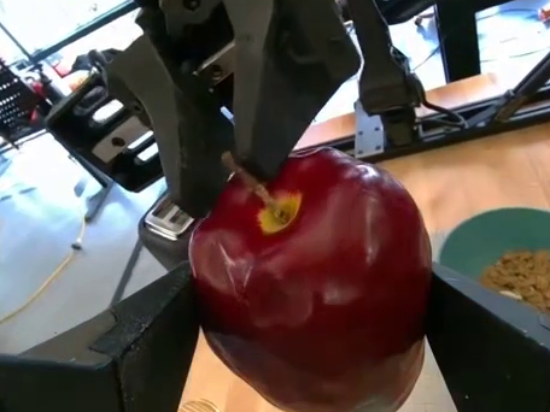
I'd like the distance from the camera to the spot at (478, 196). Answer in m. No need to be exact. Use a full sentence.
Seen from the camera, the spot at (478, 196) lies at a depth of 0.56m.

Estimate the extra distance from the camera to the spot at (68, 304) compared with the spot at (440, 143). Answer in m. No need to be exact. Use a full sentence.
From the viewpoint, the spot at (68, 304) is farther than the spot at (440, 143) by approximately 1.55m.

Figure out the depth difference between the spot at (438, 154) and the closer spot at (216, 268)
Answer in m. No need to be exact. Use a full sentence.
Taking the spot at (216, 268) as the reference, the spot at (438, 154) is farther away by 0.56m.

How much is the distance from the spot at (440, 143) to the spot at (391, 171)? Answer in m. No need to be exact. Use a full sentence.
distance from the spot at (440, 143) to the spot at (391, 171) is roughly 0.09m

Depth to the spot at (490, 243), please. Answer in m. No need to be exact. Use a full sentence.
Looking through the camera, the spot at (490, 243) is about 0.46m away.

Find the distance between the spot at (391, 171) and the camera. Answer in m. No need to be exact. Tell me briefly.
The depth of the spot at (391, 171) is 0.67m.

